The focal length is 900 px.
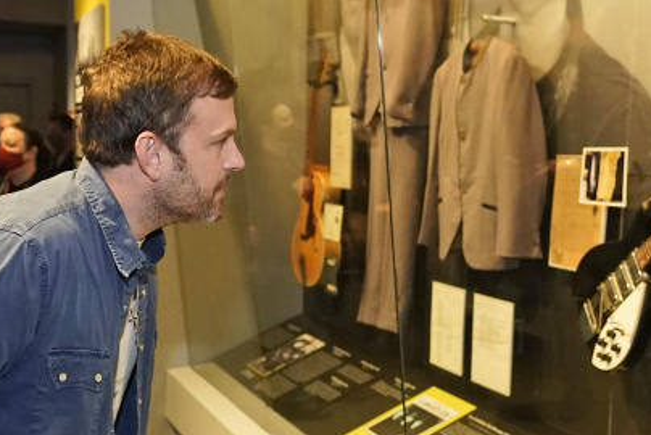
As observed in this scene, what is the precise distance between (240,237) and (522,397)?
148cm

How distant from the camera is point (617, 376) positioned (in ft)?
7.72

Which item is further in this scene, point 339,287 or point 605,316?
point 339,287

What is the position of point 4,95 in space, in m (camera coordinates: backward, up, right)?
(-11.41, 1.60, -4.22)

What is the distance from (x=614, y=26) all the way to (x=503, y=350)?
889 mm

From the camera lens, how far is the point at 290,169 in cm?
322

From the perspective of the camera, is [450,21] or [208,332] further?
[208,332]

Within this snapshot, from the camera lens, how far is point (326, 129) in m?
3.03

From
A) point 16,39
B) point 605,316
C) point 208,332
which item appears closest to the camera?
point 605,316

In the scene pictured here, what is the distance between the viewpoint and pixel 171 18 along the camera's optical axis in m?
3.91

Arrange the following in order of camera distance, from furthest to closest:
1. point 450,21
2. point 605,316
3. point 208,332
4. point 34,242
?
point 208,332, point 450,21, point 605,316, point 34,242

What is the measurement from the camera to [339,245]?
3.04 metres

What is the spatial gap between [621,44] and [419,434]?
3.75ft

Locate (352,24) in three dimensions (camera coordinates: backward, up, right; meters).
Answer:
(-2.88, 0.61, 0.08)

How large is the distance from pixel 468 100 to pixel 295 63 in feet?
2.53

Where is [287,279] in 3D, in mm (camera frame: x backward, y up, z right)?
(-3342, -231, -147)

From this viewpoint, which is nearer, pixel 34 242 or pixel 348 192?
pixel 34 242

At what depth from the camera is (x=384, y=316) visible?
2.84 m

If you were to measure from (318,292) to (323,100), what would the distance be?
0.68 metres

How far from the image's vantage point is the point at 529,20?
2.57 metres

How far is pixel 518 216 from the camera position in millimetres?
2456

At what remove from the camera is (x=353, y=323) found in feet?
9.87

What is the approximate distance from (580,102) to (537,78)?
148 millimetres
